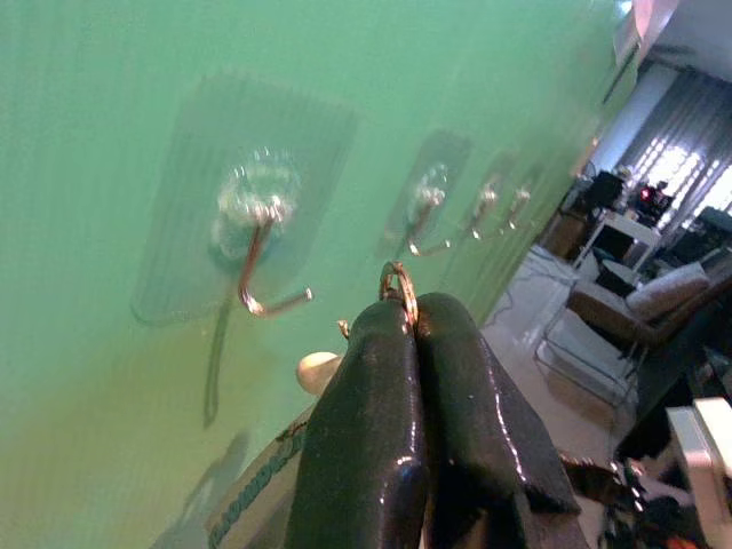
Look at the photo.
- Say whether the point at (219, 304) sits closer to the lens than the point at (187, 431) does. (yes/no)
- yes
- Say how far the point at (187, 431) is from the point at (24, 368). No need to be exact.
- 3 in
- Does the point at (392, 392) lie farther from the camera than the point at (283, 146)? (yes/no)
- no
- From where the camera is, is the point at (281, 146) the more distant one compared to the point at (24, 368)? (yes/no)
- yes
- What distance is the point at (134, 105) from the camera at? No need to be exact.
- 4 in
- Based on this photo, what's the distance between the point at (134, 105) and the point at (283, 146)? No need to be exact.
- 2 in
